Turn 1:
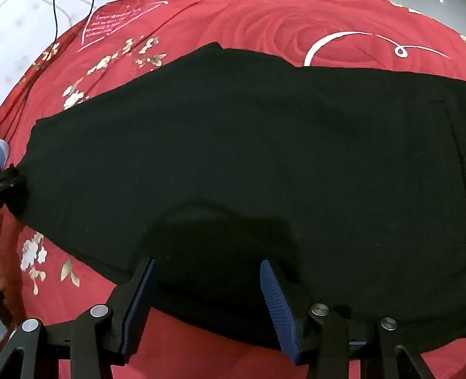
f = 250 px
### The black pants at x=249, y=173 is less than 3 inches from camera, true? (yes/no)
no

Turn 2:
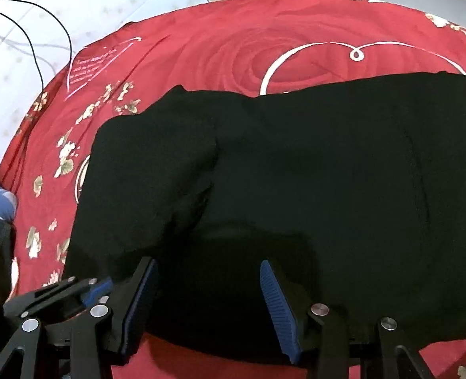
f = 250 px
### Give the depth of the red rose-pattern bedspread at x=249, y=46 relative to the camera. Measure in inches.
9.9 inches

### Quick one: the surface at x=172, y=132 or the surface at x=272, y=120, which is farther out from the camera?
the surface at x=172, y=132

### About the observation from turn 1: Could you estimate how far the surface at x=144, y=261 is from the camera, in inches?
4.1 inches

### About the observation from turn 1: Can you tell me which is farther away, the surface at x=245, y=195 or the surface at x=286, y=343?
the surface at x=245, y=195

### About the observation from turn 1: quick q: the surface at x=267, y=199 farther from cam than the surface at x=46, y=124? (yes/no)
no

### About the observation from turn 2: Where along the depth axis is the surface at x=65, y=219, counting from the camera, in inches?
10.7 inches

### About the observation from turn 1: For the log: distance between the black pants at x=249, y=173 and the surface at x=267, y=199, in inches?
0.9 inches

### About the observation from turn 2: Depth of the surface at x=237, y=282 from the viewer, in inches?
5.9 inches

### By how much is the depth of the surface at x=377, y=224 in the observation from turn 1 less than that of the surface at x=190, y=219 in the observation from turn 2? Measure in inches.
2.3 inches

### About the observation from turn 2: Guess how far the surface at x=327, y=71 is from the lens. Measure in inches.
7.7 inches

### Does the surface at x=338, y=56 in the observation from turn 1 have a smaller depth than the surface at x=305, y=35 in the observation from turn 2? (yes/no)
yes

